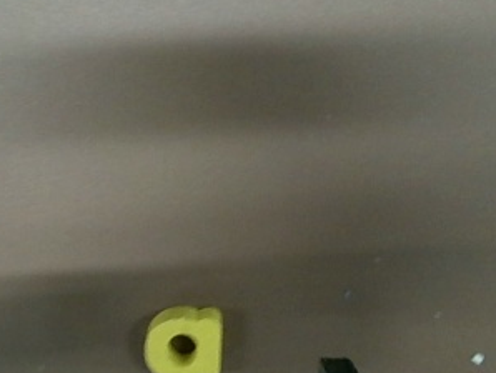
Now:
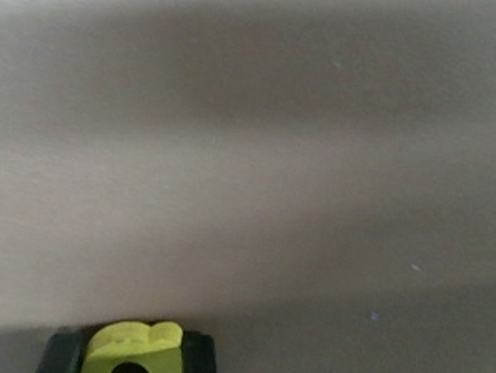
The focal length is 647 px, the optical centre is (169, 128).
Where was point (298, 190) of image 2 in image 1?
[300, 203]
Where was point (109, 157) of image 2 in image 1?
[168, 176]
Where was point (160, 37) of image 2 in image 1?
[210, 94]
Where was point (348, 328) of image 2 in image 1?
[331, 303]
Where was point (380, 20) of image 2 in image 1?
[360, 88]
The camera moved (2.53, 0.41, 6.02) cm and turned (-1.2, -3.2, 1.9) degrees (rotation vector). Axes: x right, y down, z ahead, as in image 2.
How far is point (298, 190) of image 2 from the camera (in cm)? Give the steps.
Same point in image 1: (300, 203)
Lens distortion: small
Without the rotation = (300, 203) rotated by (1.2, 3.2, -1.9) degrees = (340, 185)
Disparity in x = 340 - 298 = 42 px
Pixels from centre = 340 - 169 = 171 px
Depth = (focal length * move right - pixels from centre * move ahead) / disparity = (647 * 2.53 - 171 * 6.02) / 42 = (1636.91 - 1029.42) / 42 = 607.49 / 42 = 14.5 cm
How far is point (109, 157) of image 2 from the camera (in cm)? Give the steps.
Same point in image 1: (168, 176)
Lens distortion: small
Without the rotation = (168, 176) rotated by (1.2, 3.2, -1.9) degrees = (206, 162)
Disparity in x = 206 - 109 = 97 px
Pixels from centre = 206 - 169 = 37 px
Depth = (focal length * move right - pixels from centre * move ahead) / disparity = (647 * 2.53 - 37 * 6.02) / 97 = (1636.91 - 222.74) / 97 = 1414.17 / 97 = 14.6 cm
